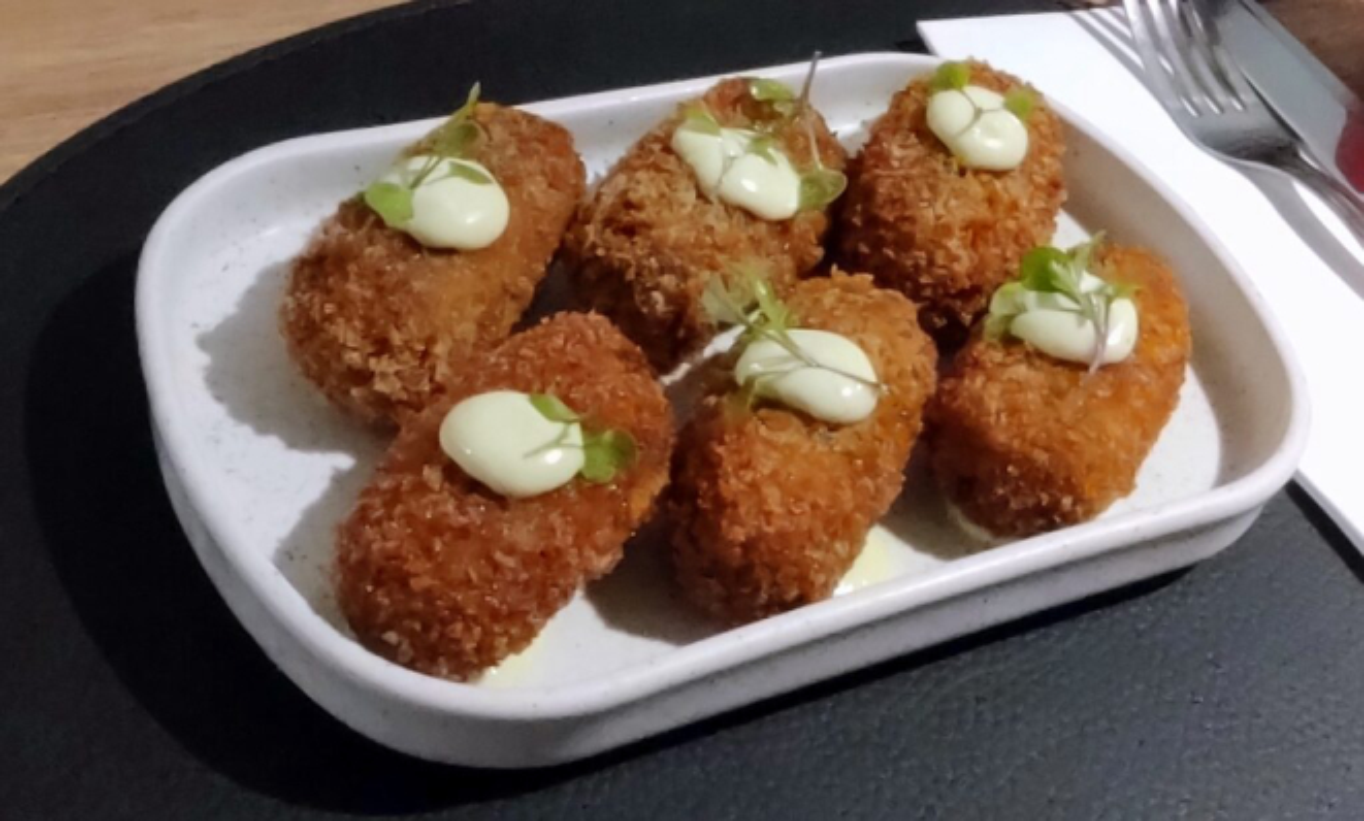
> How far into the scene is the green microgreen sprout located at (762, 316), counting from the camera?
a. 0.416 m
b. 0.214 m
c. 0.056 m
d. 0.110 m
a
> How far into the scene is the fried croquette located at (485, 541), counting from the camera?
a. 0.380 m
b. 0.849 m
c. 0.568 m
a
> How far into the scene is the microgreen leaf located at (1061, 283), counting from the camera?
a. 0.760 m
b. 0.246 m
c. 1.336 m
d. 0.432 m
d
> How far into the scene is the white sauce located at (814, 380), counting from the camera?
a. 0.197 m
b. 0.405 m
b
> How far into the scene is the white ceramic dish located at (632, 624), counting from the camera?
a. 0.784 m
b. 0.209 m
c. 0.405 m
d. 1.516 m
c
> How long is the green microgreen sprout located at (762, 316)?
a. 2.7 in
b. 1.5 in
b
